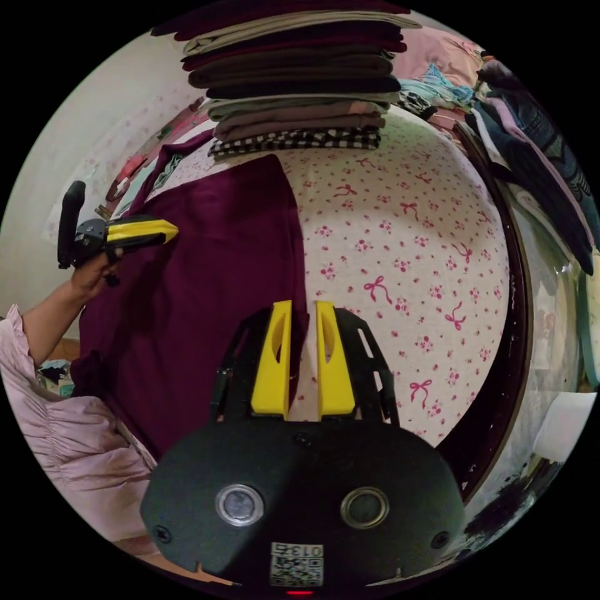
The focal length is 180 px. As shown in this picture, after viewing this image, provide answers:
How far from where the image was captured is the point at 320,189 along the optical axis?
216 mm

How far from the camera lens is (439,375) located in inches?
5.44

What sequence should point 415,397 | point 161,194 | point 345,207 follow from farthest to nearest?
point 161,194
point 345,207
point 415,397

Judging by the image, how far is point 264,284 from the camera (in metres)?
0.191

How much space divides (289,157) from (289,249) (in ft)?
0.672

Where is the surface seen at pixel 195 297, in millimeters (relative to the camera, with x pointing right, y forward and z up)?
(-136, 202, 9)

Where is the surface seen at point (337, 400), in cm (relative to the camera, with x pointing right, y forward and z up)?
(1.4, 6.2, -3.8)

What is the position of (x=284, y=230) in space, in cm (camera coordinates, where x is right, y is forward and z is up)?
(-2.0, 20.3, 9.0)

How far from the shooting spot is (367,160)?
0.215 m

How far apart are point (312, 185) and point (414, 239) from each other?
0.158 meters

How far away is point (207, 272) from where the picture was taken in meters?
0.208

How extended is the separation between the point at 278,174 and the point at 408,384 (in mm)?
329

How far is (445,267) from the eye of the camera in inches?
6.29

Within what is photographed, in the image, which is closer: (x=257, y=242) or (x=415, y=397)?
(x=415, y=397)

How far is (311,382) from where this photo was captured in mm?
163

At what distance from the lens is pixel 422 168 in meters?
0.195

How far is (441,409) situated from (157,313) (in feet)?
1.265

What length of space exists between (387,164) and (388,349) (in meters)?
0.280

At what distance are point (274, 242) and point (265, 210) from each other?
5.7 centimetres

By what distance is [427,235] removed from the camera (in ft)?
0.564

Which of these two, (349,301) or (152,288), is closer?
(349,301)

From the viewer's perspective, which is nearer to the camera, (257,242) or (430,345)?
(430,345)

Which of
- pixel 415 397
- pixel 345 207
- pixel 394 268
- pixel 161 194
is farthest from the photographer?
pixel 161 194
